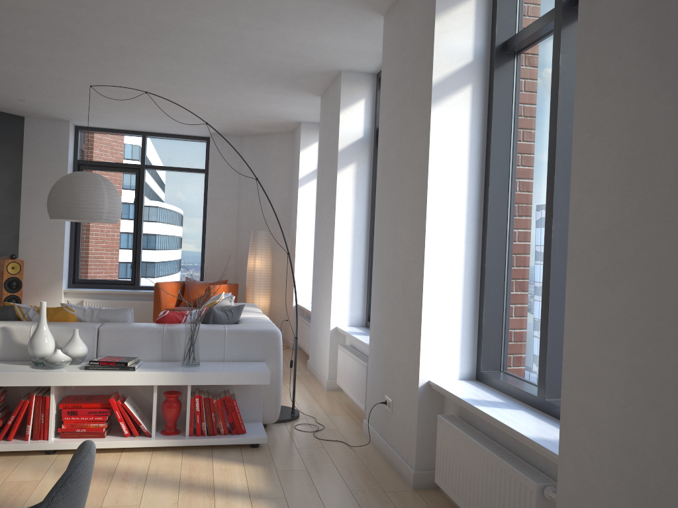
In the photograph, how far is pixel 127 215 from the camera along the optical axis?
8.97 meters

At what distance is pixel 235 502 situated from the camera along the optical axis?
9.73ft

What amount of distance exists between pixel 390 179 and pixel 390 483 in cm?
189

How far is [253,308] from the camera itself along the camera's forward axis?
5539mm

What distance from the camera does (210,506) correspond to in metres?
2.91

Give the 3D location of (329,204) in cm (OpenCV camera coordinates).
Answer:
(-9, -48, 577)

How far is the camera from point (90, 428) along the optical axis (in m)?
3.60

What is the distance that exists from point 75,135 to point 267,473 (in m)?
7.01

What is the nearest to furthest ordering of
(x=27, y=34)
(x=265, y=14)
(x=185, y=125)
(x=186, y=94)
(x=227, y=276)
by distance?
(x=265, y=14)
(x=27, y=34)
(x=186, y=94)
(x=185, y=125)
(x=227, y=276)

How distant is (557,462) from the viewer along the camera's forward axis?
2096 millimetres

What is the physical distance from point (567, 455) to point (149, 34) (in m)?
4.40

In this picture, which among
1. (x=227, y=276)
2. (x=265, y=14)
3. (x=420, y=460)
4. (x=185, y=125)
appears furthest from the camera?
(x=227, y=276)

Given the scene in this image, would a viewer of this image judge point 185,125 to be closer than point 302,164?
No

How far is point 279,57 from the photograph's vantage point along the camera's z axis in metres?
5.20

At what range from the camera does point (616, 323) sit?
1733mm

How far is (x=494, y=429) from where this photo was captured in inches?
107

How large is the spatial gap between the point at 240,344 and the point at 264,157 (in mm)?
4991

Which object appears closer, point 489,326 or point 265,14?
point 489,326

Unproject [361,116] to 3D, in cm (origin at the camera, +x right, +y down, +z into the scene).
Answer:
(22, -130, 553)

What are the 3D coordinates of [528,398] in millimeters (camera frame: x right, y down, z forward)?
(900, 686, 2785)

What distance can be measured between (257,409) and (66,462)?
123 cm

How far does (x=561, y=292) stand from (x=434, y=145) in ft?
3.56

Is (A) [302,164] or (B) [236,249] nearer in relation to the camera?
(A) [302,164]
